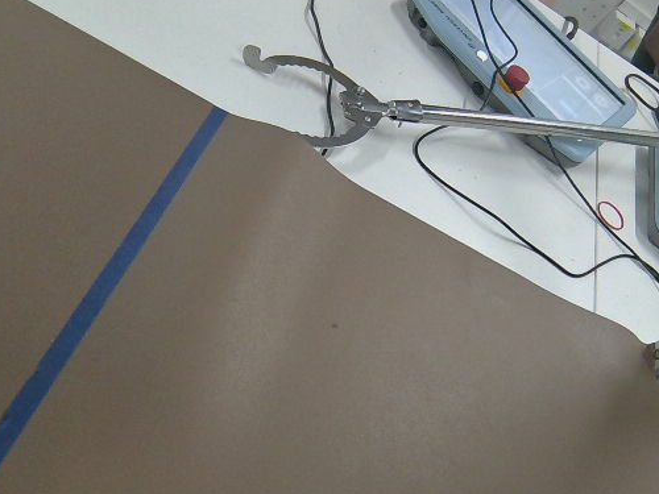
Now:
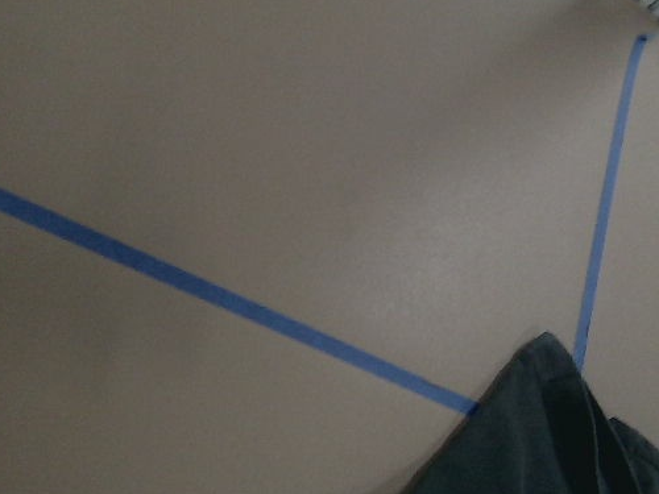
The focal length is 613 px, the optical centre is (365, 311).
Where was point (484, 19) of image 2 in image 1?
[535, 459]
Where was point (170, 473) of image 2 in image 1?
out of view
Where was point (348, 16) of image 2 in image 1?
out of view
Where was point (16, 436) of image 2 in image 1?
out of view
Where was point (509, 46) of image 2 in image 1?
[566, 486]
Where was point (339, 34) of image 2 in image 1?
out of view
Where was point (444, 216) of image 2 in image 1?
out of view
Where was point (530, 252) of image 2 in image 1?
out of view
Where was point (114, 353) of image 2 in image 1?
out of view
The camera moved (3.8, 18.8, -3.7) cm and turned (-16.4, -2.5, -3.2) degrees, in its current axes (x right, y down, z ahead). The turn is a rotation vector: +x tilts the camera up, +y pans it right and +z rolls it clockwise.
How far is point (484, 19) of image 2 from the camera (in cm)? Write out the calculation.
Same point in image 1: (535, 459)
Lens distortion: small
Corrected for the turn = (535, 459) rotated by (16.4, 2.5, 3.2) degrees = (555, 291)
Shift in y = 291 - 19 = 272 px
Pixels from centre = 291 - 311 = -20 px
Depth = (focal length * move down - pixels from centre * move ahead) / shift = (613 * 18.8 - (-20) * (-3.7)) / 272 = (11524.4 - 74) / 272 = 11450.4 / 272 = 42.1 cm
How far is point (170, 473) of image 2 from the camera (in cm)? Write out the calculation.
Same point in image 1: out of view, so can't triangulate
Depth by eye ≈ 27.9 cm
